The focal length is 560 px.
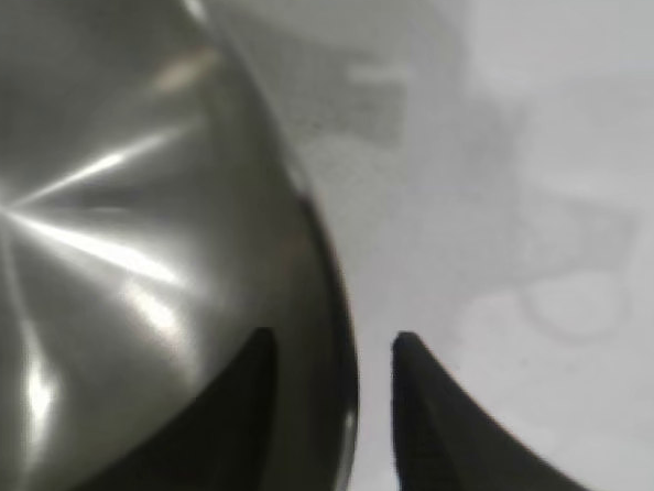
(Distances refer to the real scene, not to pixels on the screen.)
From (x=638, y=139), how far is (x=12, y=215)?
0.546 ft

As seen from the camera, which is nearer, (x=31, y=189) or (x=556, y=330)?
(x=31, y=189)

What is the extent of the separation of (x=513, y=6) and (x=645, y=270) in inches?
3.38

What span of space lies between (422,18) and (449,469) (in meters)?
0.107

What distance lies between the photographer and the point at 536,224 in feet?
0.526

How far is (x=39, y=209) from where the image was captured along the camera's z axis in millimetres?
151

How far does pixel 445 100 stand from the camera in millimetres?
147

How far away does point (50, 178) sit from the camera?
0.493 feet

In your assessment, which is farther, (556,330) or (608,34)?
(556,330)

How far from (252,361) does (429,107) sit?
8.3cm

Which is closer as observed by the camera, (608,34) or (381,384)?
(608,34)

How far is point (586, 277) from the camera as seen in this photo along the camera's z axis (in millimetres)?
166

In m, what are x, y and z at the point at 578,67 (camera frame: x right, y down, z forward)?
(0.064, -0.045, 0.142)

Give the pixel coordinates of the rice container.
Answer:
(129, 228)

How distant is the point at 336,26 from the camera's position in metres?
0.142

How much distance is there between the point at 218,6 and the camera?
14.2 cm

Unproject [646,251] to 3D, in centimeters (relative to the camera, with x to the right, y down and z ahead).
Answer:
(9.2, 0.2, 16.2)

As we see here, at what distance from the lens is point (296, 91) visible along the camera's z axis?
150 mm
